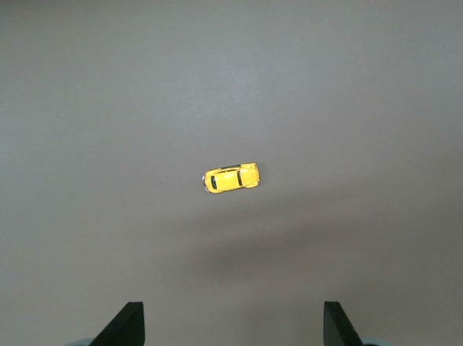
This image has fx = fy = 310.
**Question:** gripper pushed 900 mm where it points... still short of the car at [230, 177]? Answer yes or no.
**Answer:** no

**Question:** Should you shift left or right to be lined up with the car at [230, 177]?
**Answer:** left

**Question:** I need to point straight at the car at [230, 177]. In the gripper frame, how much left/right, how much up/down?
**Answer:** 35 mm left, then 52 mm up

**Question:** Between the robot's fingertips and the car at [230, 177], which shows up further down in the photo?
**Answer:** the robot's fingertips

